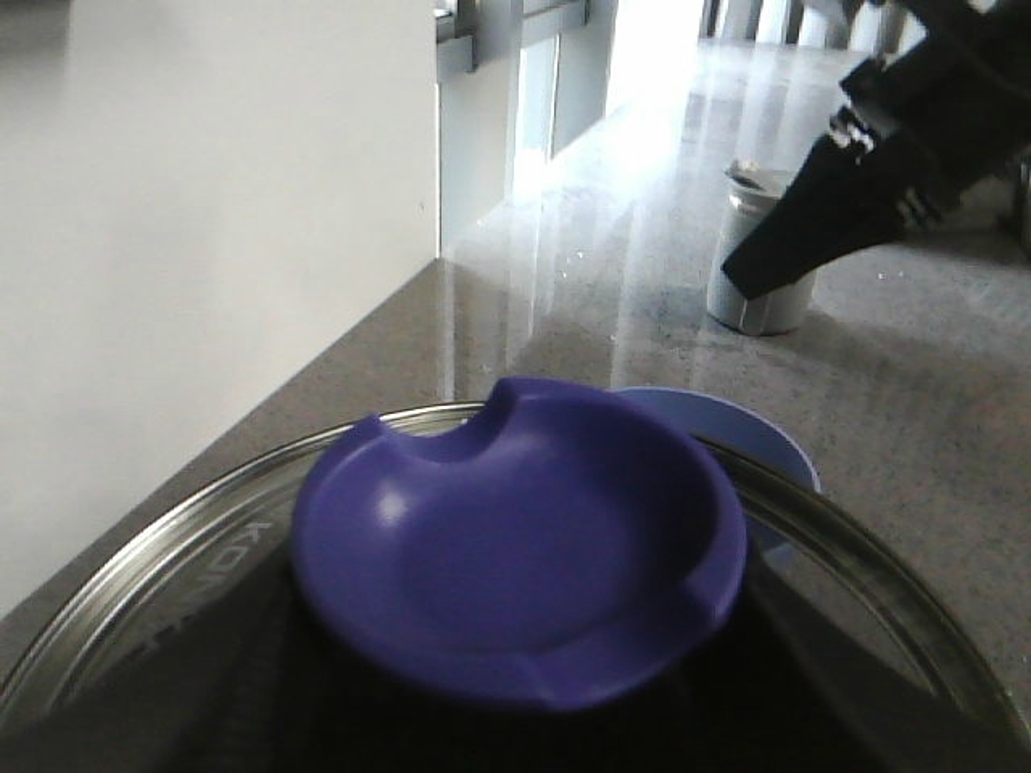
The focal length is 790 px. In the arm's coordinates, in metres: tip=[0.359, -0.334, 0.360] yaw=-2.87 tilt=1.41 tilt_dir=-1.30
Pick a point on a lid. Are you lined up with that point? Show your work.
Lid: pixel (516, 548)
Where the gripper would land, going straight down: (513, 580)
Gap right in the image: about 0.001 m
Gap up in the image: about -0.004 m
Image right, in the arm's axes = (cos(yaw), sin(yaw)) = (cos(-2.87), sin(-2.87)) = (-0.963, -0.268)
Image up, in the arm's axes = (-sin(yaw), cos(yaw)) = (0.268, -0.963)
Move = gap right * image right + gap up * image up = 0.001 * (-0.963, -0.268) + (-0.004) * (0.268, -0.963) = (-0.002, 0.004) m
Target = tip + move = (0.359, -0.334) + (-0.002, 0.004) = (0.357, -0.330) m
Distance to move = sqrt((-0.002)^2 + 0.004^2) = 0.004 m
Lined up (within 0.02 m)? 0.004 < 0.02, so yes
